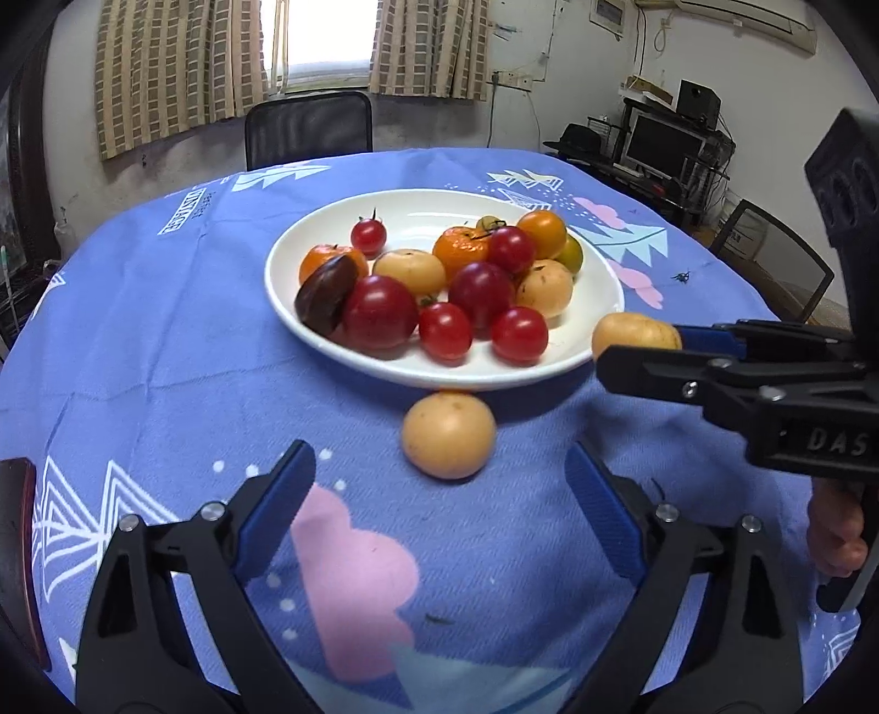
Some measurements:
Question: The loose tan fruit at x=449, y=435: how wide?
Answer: 4.0 centimeters.

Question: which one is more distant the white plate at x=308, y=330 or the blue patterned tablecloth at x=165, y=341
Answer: The blue patterned tablecloth.

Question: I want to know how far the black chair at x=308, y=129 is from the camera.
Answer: 86.6 centimeters.

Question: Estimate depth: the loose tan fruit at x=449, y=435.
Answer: 13.3 centimeters.

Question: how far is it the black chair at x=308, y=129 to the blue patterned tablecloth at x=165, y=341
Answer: 100.7 centimeters.

